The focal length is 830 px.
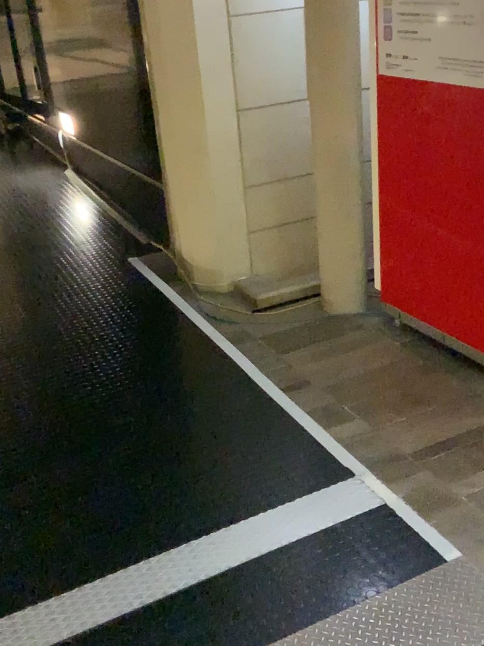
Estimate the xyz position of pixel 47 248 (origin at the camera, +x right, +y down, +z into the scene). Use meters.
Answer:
(-0.99, -0.38, 4.26)

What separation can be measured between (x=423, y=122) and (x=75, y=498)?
1802mm

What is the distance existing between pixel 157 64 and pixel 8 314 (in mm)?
1309

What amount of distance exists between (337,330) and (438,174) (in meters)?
0.86

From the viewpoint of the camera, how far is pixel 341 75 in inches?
130

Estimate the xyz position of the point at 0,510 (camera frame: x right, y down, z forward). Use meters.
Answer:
(-0.71, 0.55, 2.49)

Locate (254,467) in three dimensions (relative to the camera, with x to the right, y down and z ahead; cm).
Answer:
(4, 45, 259)

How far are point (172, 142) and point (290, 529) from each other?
7.15 ft

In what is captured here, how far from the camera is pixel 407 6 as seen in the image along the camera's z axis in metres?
2.92

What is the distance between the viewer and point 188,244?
4095 millimetres

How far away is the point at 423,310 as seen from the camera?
3.34 metres

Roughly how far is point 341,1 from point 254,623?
2319mm

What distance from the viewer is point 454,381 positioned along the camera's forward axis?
307 centimetres

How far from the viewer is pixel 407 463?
2612 millimetres

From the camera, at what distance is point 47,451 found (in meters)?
2.74

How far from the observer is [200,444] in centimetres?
272

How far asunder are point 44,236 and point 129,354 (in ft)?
4.57

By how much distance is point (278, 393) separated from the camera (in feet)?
9.87
